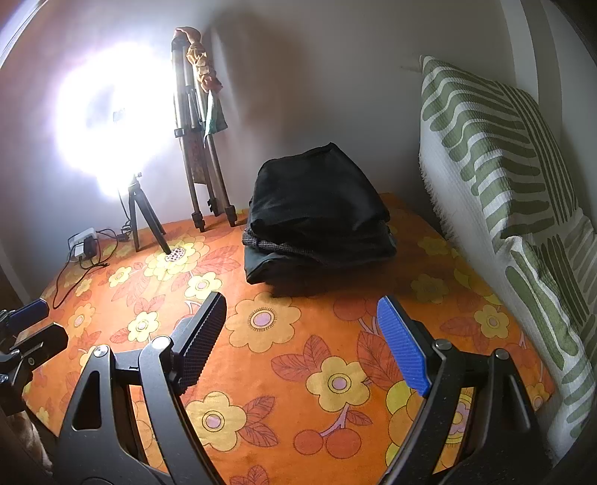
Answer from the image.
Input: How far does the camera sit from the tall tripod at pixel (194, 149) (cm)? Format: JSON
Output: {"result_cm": 45}
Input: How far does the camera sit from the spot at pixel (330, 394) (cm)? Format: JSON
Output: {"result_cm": 21}
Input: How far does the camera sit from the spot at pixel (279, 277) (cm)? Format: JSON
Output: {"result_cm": 36}
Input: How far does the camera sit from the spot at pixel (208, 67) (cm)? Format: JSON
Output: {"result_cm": 34}
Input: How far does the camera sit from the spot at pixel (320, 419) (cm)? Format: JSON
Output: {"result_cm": 18}
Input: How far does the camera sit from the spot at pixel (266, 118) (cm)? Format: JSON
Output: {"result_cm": 50}
